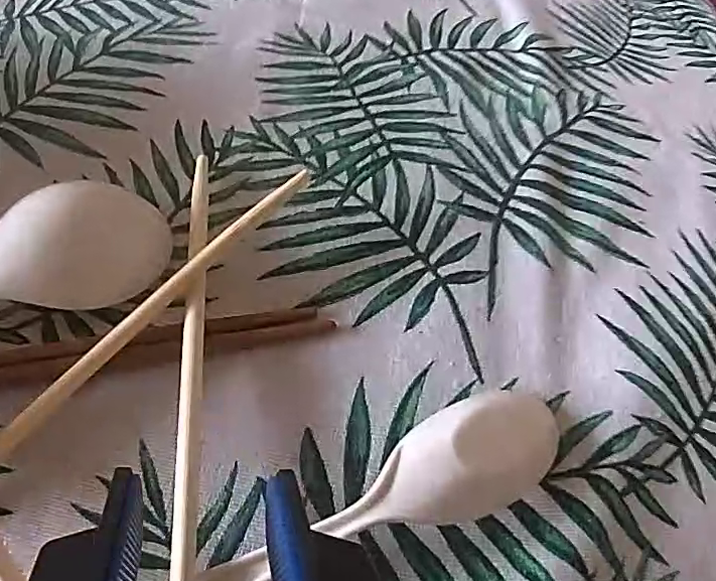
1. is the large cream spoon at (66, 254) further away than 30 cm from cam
No
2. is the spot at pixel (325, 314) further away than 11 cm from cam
Yes
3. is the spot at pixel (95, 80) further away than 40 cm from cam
No
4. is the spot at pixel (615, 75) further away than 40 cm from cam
No
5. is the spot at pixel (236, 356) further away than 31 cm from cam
No
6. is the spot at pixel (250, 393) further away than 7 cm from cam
Yes
